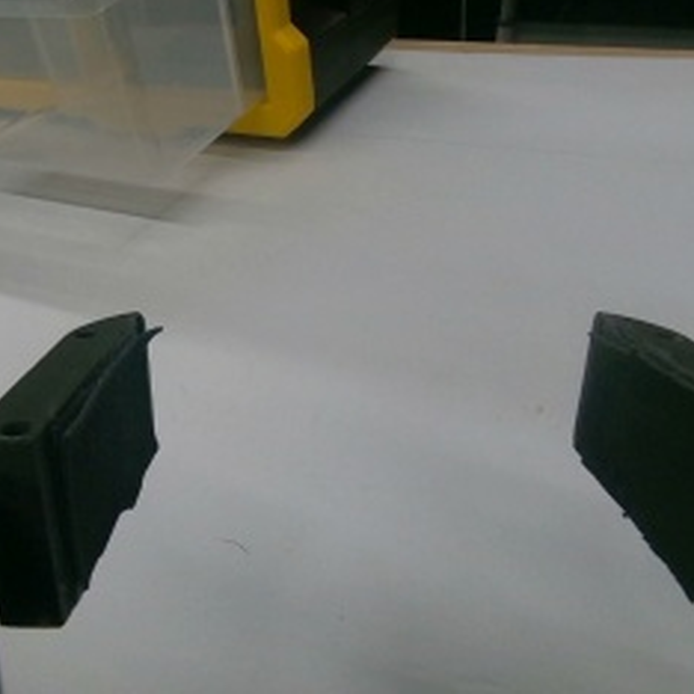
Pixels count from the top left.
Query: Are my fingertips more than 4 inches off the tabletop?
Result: No
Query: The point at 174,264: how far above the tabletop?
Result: 0.0 inches
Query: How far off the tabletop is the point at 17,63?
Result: 2.7 inches
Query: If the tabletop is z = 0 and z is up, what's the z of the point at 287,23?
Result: 2.4 inches
